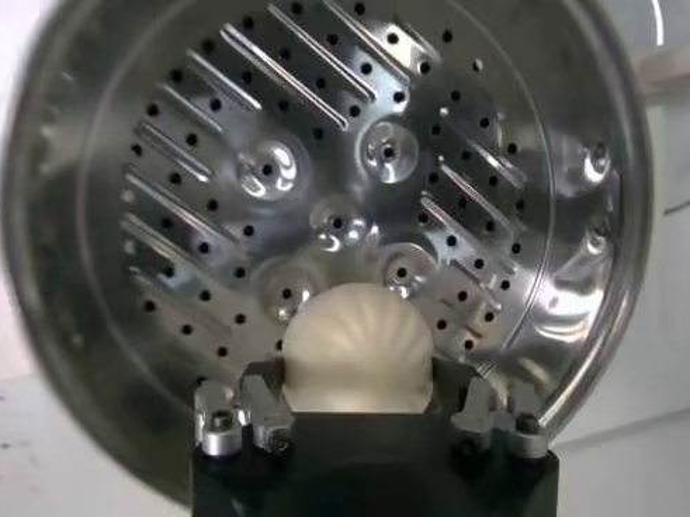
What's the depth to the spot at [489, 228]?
28.9 centimetres

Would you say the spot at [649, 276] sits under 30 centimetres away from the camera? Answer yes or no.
no

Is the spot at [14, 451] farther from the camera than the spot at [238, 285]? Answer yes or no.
yes

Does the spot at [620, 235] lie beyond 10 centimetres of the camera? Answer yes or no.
yes

